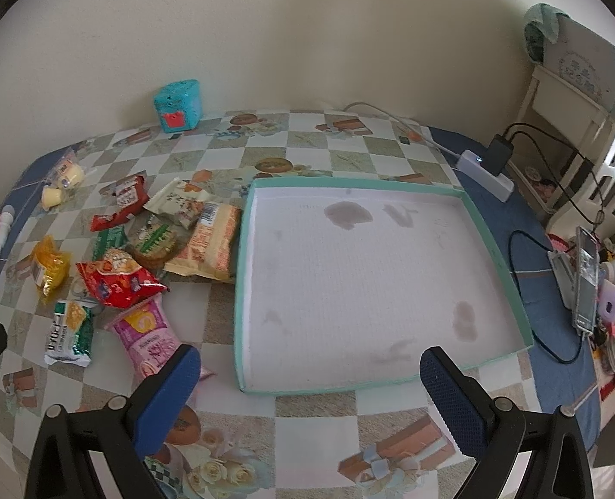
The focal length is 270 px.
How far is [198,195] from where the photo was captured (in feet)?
0.969

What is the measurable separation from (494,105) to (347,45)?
0.379 m

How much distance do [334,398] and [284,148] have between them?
355 millimetres

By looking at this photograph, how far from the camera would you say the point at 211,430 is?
0.540 feet

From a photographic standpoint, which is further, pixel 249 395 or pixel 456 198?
pixel 456 198

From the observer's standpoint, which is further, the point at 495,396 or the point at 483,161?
the point at 483,161

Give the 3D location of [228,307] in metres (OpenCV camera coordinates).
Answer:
(-0.074, 0.053, 0.234)

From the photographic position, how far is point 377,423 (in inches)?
6.96

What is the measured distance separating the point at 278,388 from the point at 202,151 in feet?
1.212

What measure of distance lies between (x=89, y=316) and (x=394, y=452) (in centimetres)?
31.5

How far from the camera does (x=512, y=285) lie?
9.24 inches

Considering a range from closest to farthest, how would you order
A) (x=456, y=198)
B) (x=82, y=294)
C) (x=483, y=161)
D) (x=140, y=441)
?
(x=140, y=441) < (x=82, y=294) < (x=456, y=198) < (x=483, y=161)

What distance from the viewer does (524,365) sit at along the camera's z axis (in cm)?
20.4

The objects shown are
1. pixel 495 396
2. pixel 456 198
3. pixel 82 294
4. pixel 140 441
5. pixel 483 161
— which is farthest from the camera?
pixel 483 161

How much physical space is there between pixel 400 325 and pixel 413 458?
0.125m

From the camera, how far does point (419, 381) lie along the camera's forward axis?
7.87 inches

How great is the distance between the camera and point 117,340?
0.200 m

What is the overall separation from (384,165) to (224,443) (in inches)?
16.02

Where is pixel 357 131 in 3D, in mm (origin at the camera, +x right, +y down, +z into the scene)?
(92, -220, 451)

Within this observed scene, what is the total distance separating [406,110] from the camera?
0.495m

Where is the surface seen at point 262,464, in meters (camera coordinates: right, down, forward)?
(-0.035, 0.163, 0.151)

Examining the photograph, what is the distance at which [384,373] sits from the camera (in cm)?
20.3
